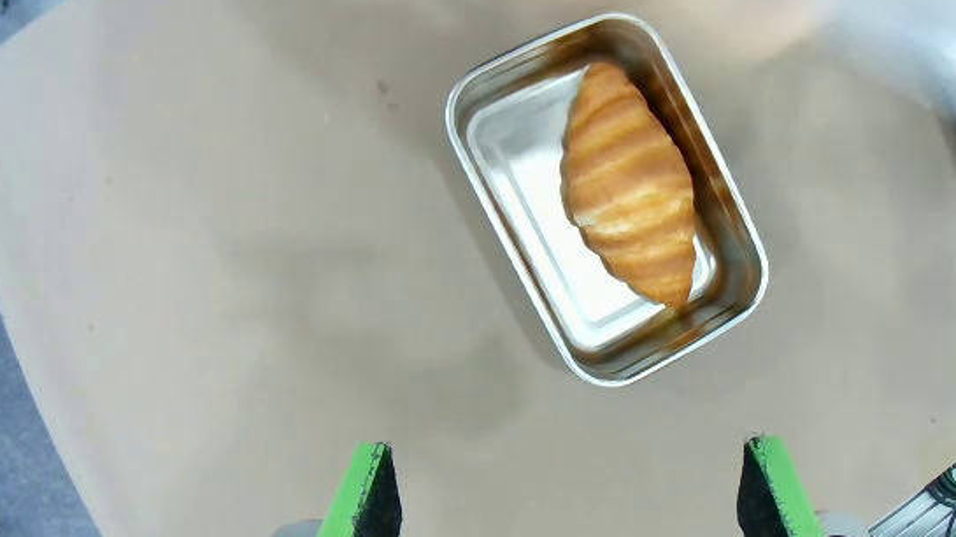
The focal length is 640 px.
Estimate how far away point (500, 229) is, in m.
0.33
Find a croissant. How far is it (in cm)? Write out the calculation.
Position in the image: (628, 185)
Edges: (628, 79), (628, 285)
Size in the image = 285 - 79 = 206 px
Actual size ~ 11.7 cm
Depth = focal length * actual size / size in the image = 640 * 11.7 / 206 = 36.3 cm
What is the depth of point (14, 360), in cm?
106.0
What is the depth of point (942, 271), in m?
0.42
